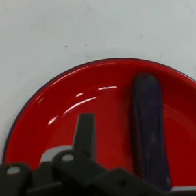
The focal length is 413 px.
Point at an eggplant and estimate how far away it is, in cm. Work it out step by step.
Location: (149, 125)
Opposite edges: (131, 134), (163, 131)
Apparent size = sqrt((163 - 131)**2 + (134 - 131)**2) = 32 px
Real size ~ 3.5 cm
Distance = focal length * real size / apparent size = 413 * 3.5 / 32 = 45.2 cm
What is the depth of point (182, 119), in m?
0.467
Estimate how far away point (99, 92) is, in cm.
48.0
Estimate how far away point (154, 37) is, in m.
0.548
